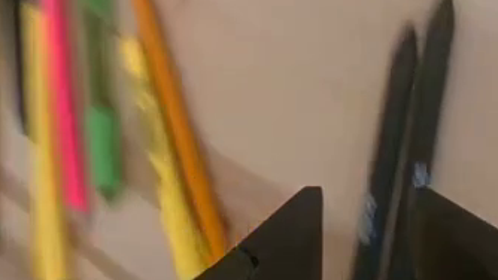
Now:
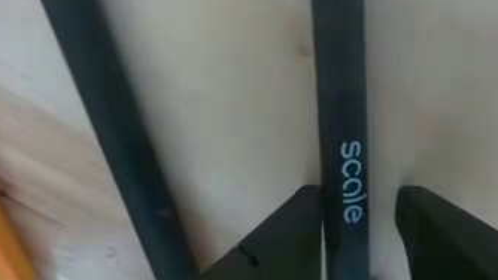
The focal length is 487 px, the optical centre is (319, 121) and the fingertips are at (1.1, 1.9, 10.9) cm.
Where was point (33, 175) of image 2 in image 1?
[245, 214]
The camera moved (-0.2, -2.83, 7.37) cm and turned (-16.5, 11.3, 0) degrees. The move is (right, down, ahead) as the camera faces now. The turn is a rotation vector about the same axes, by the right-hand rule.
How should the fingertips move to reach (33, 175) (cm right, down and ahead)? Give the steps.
Same point in image 1: (245, 214)
Lens distortion: small
With the camera's turn undone = (245, 214) rotated by (16.5, -11.3, 0) degrees = (143, 73)
Disparity in x = 143 - 33 = 110 px
Pixels from centre = 143 - 319 = -176 px
Depth = (focal length * move right - pixels from centre * move ahead) / disparity = (487 * (-0.2) - (-176) * 7.37) / 110 = (-97.4 - (-1297.12)) / 110 = 1199.72 / 110 = 10.9 cm
Right of the camera = (x - centre x) * depth / focal length = (33 - 319) * 10.9 / 487 = -6.4 cm
Down from the camera = (y - centre y) * depth / focal length = (175 - 121) * 10.9 / 487 = 1.2 cm
Offset = (right, down, depth) - fingertips = (-6.4, 1.2, 10.9) - (1.1, 1.9, 10.9) = (-7.5, -0.7, 0.0) cm
Between the fingers? no
